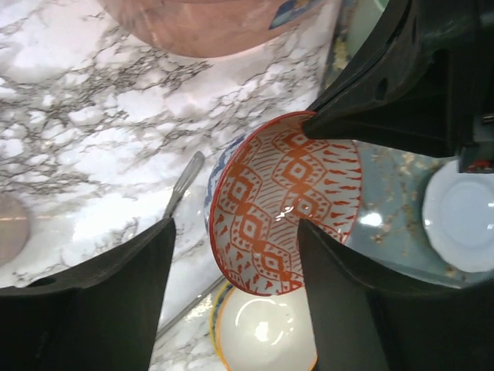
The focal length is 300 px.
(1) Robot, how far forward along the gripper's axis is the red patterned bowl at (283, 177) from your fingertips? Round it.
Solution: The red patterned bowl at (283, 177) is 7 cm ahead.
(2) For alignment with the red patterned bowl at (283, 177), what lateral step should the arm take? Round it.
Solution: My estimate is 3 cm to the right.
